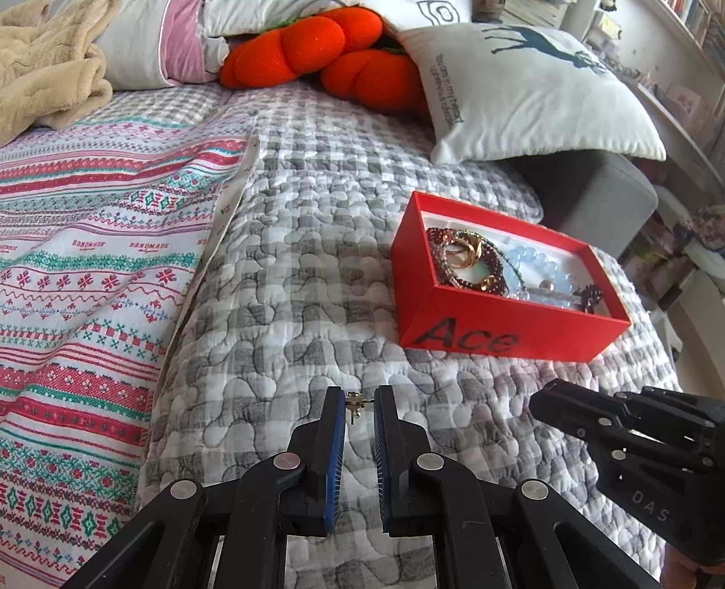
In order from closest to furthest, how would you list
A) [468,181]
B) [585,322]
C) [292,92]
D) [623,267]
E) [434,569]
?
[434,569], [585,322], [468,181], [292,92], [623,267]

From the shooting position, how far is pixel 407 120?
1.853ft

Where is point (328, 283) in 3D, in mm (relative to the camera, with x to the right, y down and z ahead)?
(-24, -15, 227)

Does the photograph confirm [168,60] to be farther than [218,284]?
Yes

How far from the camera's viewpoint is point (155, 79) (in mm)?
477

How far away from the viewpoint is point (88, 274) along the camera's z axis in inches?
8.67

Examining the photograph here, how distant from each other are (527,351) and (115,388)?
29.7 cm

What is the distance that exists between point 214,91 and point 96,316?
63.5 cm

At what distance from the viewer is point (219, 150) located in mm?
341

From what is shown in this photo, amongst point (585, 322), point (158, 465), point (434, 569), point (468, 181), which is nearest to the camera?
point (434, 569)

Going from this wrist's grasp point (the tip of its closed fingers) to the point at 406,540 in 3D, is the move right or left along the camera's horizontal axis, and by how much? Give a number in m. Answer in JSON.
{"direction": "right", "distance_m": 0.020}

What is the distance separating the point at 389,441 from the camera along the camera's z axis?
0.284ft

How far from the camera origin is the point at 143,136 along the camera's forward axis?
0.370 m

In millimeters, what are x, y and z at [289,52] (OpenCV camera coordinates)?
(-138, -467, 480)

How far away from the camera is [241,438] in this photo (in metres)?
0.149

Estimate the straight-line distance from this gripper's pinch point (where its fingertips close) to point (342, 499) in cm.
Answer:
5.7

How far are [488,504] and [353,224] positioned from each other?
0.794ft

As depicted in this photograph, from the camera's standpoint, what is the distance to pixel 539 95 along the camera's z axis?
357 millimetres

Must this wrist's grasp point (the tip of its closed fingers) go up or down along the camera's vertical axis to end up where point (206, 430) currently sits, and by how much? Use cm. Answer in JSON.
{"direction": "down", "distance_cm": 3.0}

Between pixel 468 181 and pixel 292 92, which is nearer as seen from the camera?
pixel 468 181

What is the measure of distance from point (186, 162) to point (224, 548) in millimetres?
393

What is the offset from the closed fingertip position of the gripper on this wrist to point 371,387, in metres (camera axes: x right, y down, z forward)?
(0.004, 0.011, 0.053)

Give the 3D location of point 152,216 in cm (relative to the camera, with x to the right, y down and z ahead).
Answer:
(-21.7, -9.1, 28.8)

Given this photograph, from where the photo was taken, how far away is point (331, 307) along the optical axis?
21.4cm

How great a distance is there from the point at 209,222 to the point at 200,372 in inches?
6.49

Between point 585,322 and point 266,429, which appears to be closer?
point 266,429

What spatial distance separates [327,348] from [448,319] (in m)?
0.072
